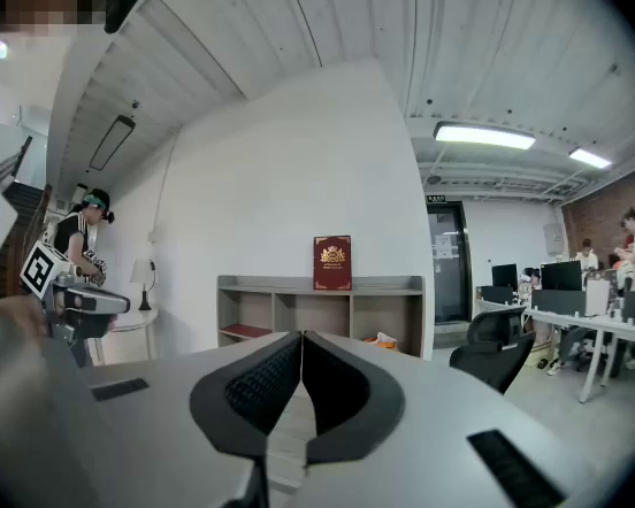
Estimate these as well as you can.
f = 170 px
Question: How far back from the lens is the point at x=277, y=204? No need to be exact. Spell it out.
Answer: eighty-seven centimetres

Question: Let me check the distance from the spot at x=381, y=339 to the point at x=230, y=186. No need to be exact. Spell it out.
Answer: one hundred fifteen centimetres

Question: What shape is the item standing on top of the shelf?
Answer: It is rectangular.

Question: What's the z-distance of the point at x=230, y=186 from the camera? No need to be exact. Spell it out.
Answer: ninety-eight centimetres

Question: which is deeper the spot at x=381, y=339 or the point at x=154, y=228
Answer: the point at x=154, y=228

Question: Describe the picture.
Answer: A wide-angle view from a gripper shows an office with a low grey shelf against a white wall, a person by a small lamp on the left, and desks with monitors and people on the right.

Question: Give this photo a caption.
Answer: A gripper faces a low shelf in a bright office.

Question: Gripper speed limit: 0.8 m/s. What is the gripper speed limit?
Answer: The gripper speed limit is 0.8 m/s.

